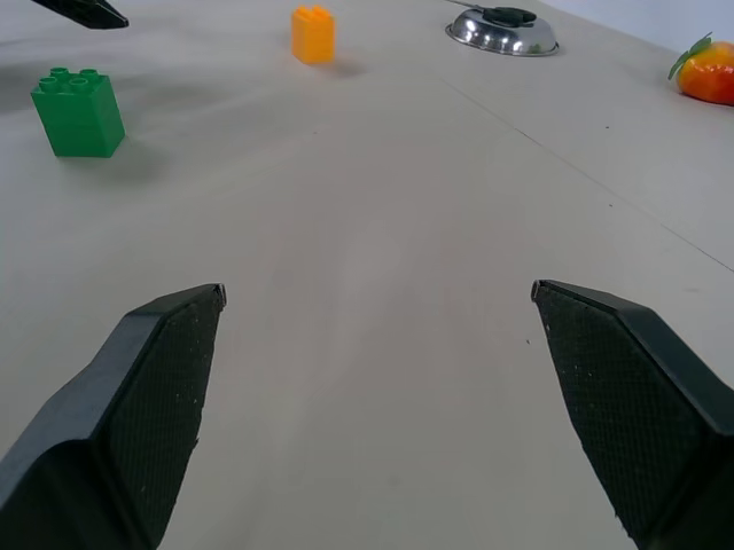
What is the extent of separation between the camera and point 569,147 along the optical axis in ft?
1.197

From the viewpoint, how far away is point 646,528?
0.065 m

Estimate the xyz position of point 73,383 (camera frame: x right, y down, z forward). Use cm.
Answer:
(-3.9, 1.5, 6.1)

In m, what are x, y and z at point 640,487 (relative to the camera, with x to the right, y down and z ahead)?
(0.041, 0.032, 0.067)

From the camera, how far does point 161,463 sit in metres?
0.068

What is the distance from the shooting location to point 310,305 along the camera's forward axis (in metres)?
0.211

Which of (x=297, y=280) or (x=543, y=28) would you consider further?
(x=543, y=28)

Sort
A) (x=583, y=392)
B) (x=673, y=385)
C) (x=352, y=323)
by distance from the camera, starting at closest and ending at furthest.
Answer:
(x=673, y=385) < (x=583, y=392) < (x=352, y=323)

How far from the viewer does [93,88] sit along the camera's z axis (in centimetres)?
26.8

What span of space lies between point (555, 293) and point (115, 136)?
30.6 cm

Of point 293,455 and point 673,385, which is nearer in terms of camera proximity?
point 673,385

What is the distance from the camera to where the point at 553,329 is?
0.096 meters

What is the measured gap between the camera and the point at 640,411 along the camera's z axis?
6.7 centimetres

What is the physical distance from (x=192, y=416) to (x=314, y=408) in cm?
9.2

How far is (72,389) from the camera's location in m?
0.061

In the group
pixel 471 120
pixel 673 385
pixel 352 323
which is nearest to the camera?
pixel 673 385

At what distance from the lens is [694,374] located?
6.3cm

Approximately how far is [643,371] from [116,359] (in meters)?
0.077

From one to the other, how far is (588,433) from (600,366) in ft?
0.042

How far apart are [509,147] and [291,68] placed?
0.229m

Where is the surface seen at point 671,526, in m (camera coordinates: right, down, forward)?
(0.043, 0.035, 0.062)

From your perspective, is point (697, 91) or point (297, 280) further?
point (697, 91)
